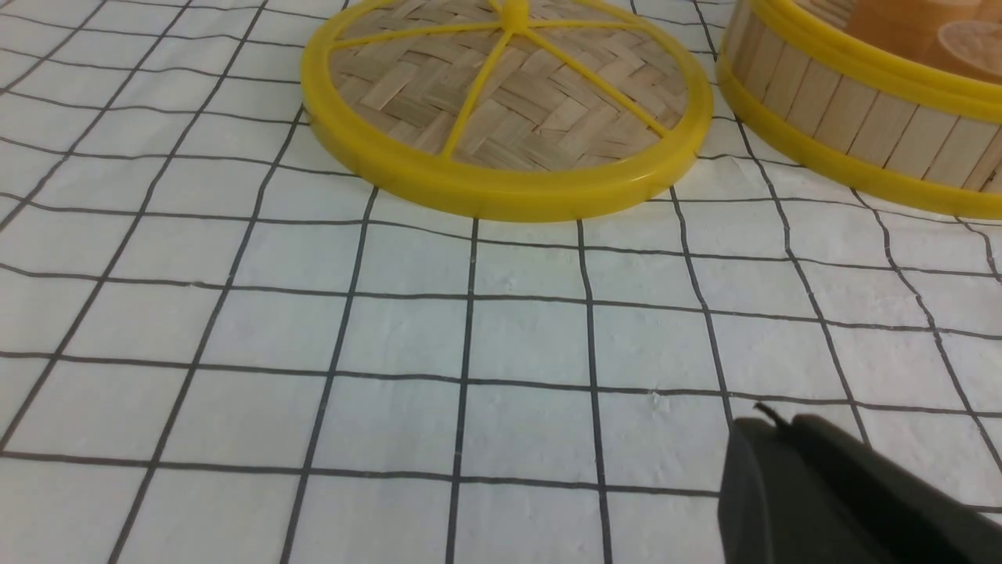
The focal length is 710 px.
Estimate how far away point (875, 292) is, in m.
0.30
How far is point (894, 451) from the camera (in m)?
0.24
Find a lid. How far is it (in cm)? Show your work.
Location: (509, 110)
Opposite edges: (308, 111), (712, 111)
Apparent size = 712 - 308 = 404 px
Actual size ≈ 20.5 cm
Distance = focal length · actual size / apparent size = 710 · 20.5 / 404 = 36.0 cm
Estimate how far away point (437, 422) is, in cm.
23.8
